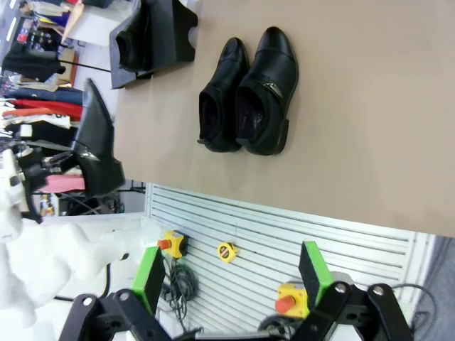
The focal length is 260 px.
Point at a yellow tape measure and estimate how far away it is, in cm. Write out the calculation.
Position in the image: (226, 250)
Edges: (219, 244), (233, 258)
Span in the image = √((233 − 219)² + (258 − 244)²) = 20 px
Physical span ≈ 6.1 cm
Distance from the camera = focal length × physical span ÷ span in the image = 260 × 6.1 ÷ 20 = 79.3 cm
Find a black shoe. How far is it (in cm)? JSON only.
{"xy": [266, 89], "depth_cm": 43.5}
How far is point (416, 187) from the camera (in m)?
0.334
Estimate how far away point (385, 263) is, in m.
0.471
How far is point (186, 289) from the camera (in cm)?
87.7
